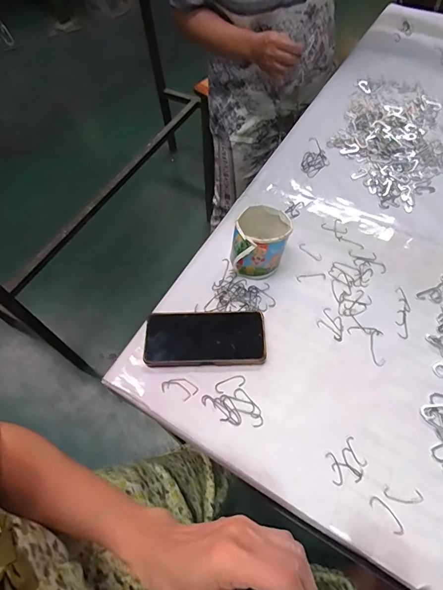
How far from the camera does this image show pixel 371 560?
380 millimetres

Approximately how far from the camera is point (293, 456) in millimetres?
427

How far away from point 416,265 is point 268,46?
22.08 inches

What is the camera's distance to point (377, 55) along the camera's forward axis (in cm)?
88.3

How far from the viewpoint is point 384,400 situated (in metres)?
0.46

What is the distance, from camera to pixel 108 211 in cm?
186.2

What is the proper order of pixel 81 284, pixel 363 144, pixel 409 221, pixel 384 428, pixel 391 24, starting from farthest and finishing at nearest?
pixel 81 284 > pixel 391 24 > pixel 363 144 > pixel 409 221 > pixel 384 428

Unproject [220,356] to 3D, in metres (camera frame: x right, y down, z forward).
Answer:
(-0.002, 0.086, 0.497)

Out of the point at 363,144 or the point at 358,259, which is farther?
the point at 363,144

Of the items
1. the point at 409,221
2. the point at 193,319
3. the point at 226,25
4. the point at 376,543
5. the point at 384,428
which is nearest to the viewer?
the point at 376,543

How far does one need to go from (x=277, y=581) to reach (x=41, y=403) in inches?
46.28

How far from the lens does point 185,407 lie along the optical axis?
473mm

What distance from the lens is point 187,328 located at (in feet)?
1.70

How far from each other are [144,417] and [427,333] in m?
0.99

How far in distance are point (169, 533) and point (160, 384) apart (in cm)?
21.9

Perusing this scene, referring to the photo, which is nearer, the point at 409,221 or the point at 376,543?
the point at 376,543

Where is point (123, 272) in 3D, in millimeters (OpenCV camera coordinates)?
(-461, -106, 1684)

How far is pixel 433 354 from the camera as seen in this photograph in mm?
489

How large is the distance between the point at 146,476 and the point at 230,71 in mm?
936

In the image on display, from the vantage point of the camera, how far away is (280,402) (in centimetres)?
46.7

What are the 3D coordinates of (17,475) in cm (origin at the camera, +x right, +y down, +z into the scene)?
(-18.1, 16.0, 31.7)

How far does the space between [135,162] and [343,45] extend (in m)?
0.84

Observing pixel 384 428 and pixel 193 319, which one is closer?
pixel 384 428
